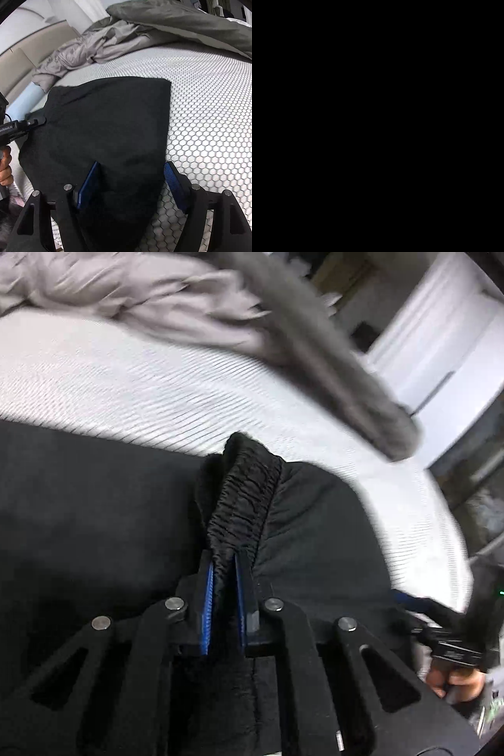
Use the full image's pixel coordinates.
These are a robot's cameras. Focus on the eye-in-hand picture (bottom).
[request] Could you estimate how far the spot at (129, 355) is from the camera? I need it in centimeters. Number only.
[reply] 33.9
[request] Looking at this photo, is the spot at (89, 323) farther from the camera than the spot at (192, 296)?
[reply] No
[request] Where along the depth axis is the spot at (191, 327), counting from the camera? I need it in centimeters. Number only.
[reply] 43.5
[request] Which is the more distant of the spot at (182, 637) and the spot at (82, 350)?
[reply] spot at (82, 350)
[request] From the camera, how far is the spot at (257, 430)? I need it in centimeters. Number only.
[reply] 40.4
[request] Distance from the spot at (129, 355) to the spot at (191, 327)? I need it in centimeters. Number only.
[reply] 18.7
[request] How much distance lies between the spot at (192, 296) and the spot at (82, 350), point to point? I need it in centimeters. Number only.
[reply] 30.2
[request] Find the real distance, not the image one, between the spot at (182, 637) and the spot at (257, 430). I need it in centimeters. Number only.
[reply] 38.0
